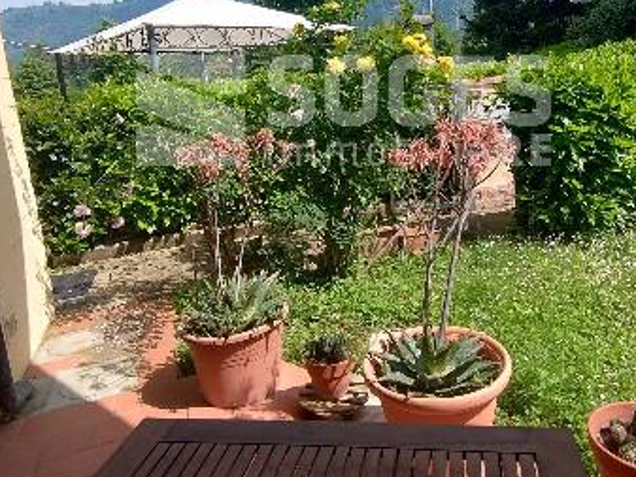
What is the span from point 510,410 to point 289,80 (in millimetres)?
3215

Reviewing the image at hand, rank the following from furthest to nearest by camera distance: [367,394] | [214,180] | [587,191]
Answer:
1. [587,191]
2. [214,180]
3. [367,394]

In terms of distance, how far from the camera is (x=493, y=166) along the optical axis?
3.45m

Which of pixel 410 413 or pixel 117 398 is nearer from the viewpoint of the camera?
pixel 410 413

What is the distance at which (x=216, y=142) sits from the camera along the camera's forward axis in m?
4.15

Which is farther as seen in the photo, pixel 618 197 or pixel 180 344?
pixel 618 197

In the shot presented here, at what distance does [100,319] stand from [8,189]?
4.42ft

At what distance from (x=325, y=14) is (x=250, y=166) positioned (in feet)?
4.88

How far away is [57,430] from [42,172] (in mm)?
3438

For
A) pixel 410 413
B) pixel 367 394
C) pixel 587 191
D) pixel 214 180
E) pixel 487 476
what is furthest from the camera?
pixel 587 191

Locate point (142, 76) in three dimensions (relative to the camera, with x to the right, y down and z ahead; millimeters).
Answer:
(-2231, -2106, 7734)

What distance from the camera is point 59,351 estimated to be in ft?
15.6

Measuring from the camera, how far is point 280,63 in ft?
17.6

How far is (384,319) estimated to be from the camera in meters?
4.58

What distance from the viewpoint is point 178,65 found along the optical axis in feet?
46.5

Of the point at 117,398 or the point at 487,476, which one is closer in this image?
the point at 487,476

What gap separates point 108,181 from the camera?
653 centimetres

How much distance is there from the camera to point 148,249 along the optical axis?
6883mm

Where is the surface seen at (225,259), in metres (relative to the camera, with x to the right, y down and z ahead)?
(-0.82, 0.16, 5.57)

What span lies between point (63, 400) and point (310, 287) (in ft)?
6.75

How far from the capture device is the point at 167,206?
6662mm

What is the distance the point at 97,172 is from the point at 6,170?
2041mm

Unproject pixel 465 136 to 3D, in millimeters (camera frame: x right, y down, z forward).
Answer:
(795, -552, 3126)
